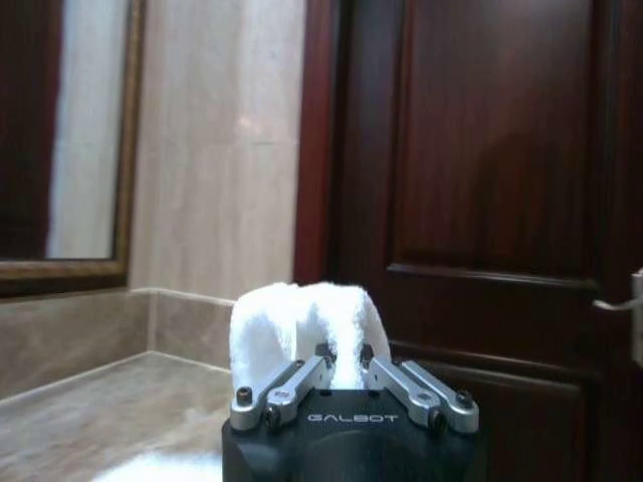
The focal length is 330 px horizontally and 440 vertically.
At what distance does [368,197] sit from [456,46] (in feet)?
1.084

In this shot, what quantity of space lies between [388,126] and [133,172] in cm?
60.9

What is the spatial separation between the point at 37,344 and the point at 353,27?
83.2 centimetres

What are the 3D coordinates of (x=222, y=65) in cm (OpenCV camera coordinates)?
(-27.2, -34.1, 82.4)

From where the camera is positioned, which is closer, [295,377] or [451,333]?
[295,377]

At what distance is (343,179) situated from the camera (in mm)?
811

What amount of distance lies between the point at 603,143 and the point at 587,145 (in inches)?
1.06

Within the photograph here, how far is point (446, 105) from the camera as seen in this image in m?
0.761

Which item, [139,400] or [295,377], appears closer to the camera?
[295,377]

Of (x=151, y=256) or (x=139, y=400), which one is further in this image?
(x=151, y=256)

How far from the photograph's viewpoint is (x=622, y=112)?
2.155 feet

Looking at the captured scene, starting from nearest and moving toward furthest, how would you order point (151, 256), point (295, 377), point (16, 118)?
point (295, 377) → point (16, 118) → point (151, 256)

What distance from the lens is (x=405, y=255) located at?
0.774 meters

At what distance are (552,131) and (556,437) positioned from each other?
1.574ft

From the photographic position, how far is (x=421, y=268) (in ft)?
2.487

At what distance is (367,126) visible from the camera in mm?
812

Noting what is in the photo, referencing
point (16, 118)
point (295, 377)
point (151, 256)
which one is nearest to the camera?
point (295, 377)

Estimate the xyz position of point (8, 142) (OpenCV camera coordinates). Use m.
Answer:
(-0.637, -0.152, 0.640)

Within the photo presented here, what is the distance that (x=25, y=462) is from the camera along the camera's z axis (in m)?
0.398

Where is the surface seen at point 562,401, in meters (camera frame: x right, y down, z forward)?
(0.476, 0.241, 0.670)

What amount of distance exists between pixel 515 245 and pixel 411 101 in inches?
13.38

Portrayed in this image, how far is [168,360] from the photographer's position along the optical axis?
0.758 m

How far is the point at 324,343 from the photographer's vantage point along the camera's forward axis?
0.660ft
